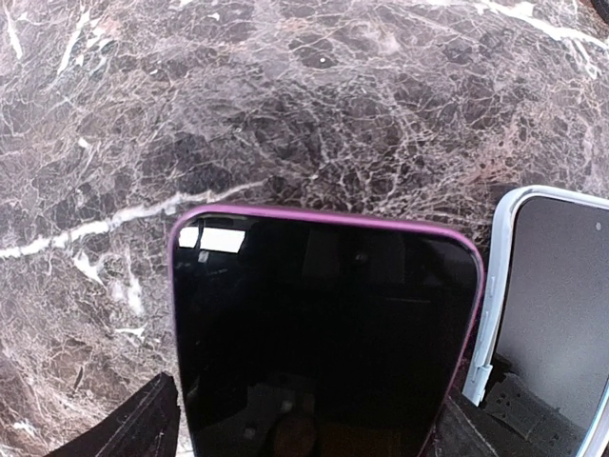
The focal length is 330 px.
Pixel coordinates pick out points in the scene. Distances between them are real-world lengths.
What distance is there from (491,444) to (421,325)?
0.04 m

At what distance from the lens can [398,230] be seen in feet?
0.29

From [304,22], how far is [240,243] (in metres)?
0.09

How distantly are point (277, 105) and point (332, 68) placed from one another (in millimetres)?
25

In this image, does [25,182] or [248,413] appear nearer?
[248,413]

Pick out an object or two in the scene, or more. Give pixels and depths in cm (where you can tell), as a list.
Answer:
- purple phone case (324, 215)
- worktop (286, 106): 11.2 cm

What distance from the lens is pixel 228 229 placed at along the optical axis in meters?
0.10

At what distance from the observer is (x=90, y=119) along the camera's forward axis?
0.406 ft

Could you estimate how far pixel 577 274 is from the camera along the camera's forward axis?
0.09 m

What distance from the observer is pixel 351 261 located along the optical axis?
92 mm

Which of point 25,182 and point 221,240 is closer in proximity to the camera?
point 221,240

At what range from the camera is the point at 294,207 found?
0.11m

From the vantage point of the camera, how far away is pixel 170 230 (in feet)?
0.38

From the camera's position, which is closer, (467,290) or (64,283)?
(467,290)

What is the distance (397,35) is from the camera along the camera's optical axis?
0.11 meters

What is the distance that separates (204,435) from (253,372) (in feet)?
0.13

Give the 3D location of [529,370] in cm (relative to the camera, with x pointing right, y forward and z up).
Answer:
(8.4, 8.9, -5.1)

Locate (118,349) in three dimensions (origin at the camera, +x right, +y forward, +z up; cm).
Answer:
(-7.7, 12.1, -5.2)
